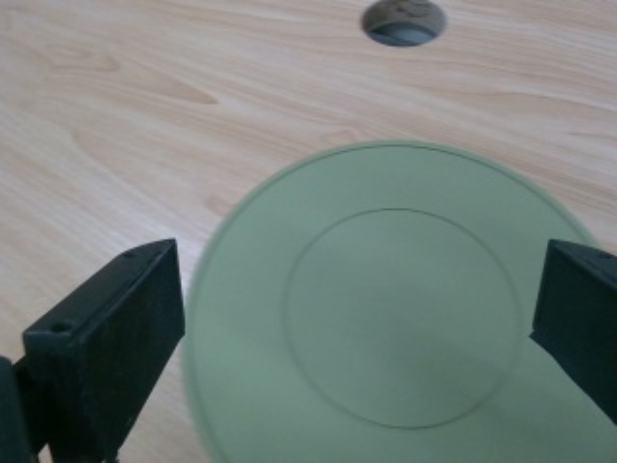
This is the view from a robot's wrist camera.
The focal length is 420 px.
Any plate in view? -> yes
